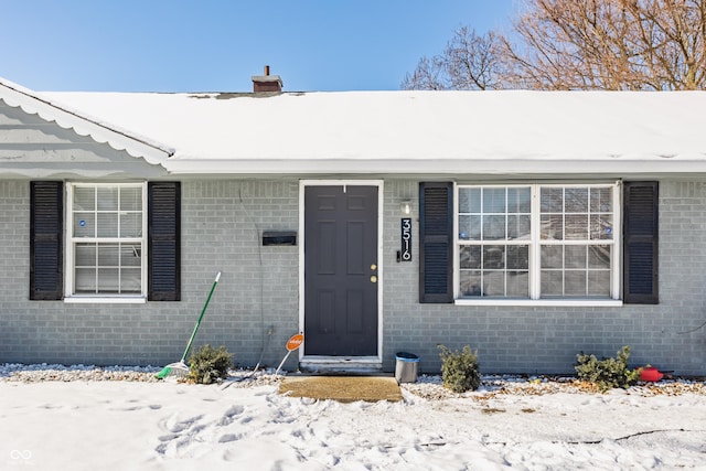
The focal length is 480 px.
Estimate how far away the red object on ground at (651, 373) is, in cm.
543.8
